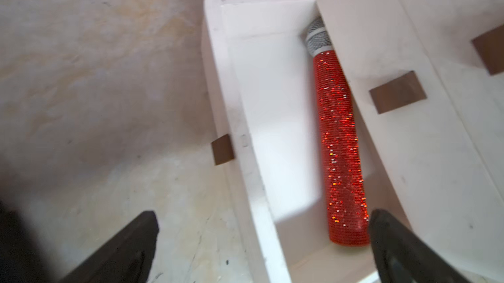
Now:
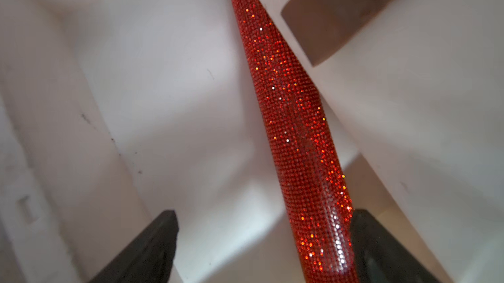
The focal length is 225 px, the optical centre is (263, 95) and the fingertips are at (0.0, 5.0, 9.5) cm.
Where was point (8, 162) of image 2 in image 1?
[238, 117]
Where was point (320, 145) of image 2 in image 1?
[353, 162]
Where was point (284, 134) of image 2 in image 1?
[334, 150]
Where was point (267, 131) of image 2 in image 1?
[323, 142]
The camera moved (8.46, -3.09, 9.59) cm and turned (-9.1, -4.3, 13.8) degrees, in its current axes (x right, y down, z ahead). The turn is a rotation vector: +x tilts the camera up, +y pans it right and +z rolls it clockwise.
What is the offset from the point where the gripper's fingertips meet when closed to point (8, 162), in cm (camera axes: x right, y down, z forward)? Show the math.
In image 1: (238, 117)
Lens distortion: small
Without the rotation = (238, 117) rotated by (9.1, 4.3, -13.8) degrees = (257, 85)
Parallax in x = 257 - 8 = 249 px
Pixels from centre = 257 - 263 = -6 px
Depth = (focal length * move right - pixels from centre * move ahead) / parallax = (225 * 8.46 - (-6) * 9.59) / 249 = (1903.5 - (-57.54)) / 249 = 1961.04 / 249 = 7.9 cm
Right of the camera = (x - centre x) * depth / focal length = (8 - 263) * 7.9 / 225 = -9.0 cm
Down from the camera = (y - centre y) * depth / focal length = (162 - 95) * 7.9 / 225 = 2.4 cm
From the fingertips = (right, down, depth) - fingertips = (-9.0, 2.4, 7.9) - (0.0, 5.0, 9.5) = (-9.0, -2.6, -1.6) cm
Between the fingers? no
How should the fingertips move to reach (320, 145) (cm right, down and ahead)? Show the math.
In image 1: (353, 162)
Lens distortion: small
Without the rotation = (353, 162) rotated by (9.1, 4.3, -13.8) degrees = (380, 101)
Parallax in x = 380 - 320 = 60 px
Pixels from centre = 380 - 263 = 117 px
Depth = (focal length * move right - pixels from centre * move ahead) / parallax = (225 * 8.46 - 117 * 9.59) / 60 = (1903.5 - 1122.03) / 60 = 781.47 / 60 = 13.0 cm
Right of the camera: about 3.3 cm
Down from the camera: about 2.7 cm
From the fingertips = (right, down, depth) - fingertips = (3.3, 2.7, 13.0) - (0.0, 5.0, 9.5) = (3.3, -2.3, 3.5) cm
Between the fingers? no
